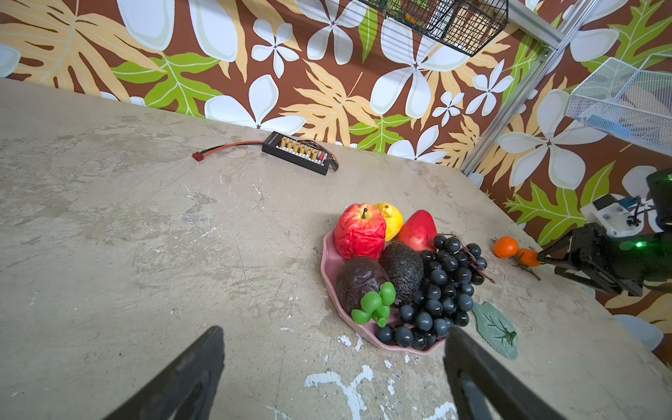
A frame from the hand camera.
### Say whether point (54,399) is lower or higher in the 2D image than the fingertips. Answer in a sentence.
Point (54,399) is lower in the 2D image.

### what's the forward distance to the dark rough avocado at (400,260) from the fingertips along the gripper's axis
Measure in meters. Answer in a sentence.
The remaining forward travel before the fingers are even with the dark rough avocado at (400,260) is 0.165 meters.

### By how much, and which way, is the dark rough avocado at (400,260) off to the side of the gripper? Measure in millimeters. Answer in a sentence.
The left-right offset of the dark rough avocado at (400,260) with respect to the end effector is 80 millimeters to the right.

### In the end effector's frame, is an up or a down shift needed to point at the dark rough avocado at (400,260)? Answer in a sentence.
To aim directly at the dark rough avocado at (400,260), the end effector must shift, in its own frame, down.

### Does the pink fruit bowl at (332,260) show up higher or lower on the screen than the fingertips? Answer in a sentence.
The pink fruit bowl at (332,260) is higher in the picture.

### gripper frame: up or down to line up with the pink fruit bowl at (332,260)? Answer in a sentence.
To aim directly at the pink fruit bowl at (332,260), the end effector must shift, in its own frame, down.

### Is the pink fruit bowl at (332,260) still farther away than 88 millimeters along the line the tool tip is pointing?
yes

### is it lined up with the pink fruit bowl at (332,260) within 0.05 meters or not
no

